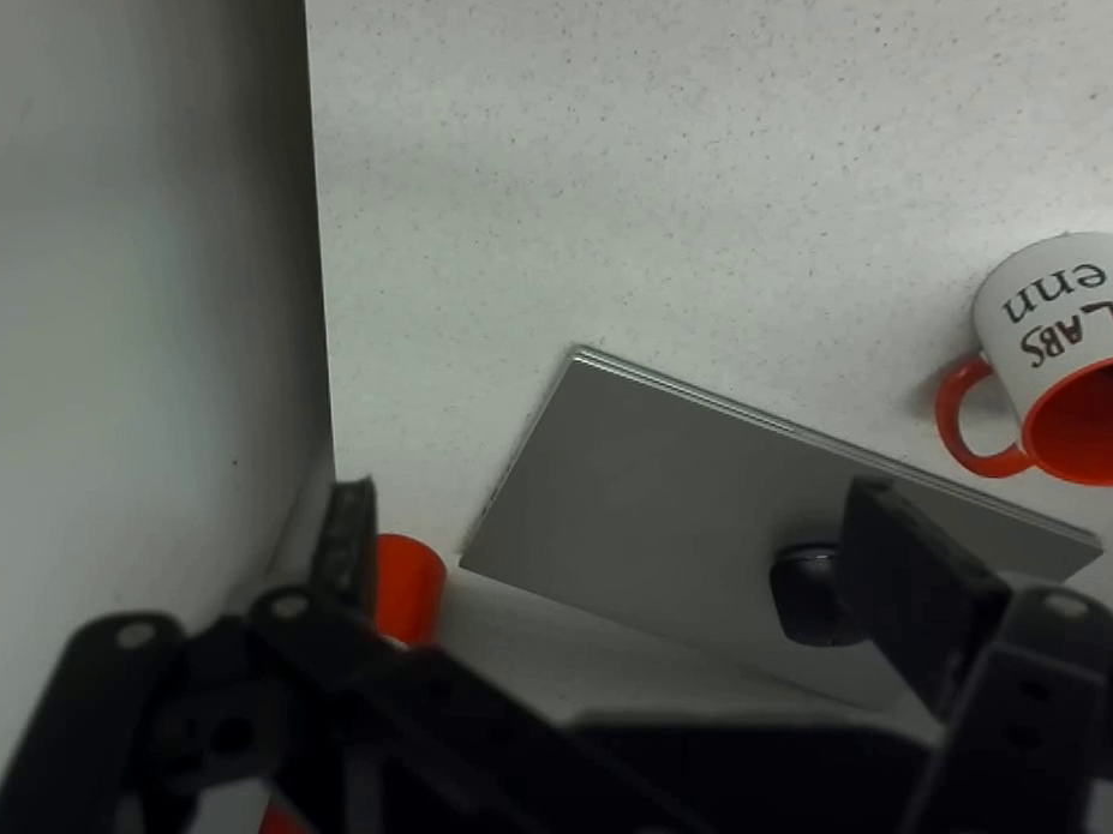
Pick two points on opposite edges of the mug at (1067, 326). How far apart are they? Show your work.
Real span ≈ 12.4 cm
Edges: (1067, 234), (1067, 481)
Apparent span = 481 - 234 = 247 px
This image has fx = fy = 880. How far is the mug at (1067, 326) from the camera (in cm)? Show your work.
Depth = focal length · real span / apparent span = 880 · 12.4 / 247 = 44.2 cm
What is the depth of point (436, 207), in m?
0.510
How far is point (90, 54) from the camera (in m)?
0.421
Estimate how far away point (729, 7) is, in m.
0.410
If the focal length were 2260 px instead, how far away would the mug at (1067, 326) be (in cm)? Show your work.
Depth = focal length · real span / apparent span = 2260 · 12.4 / 247 = 113.5 cm
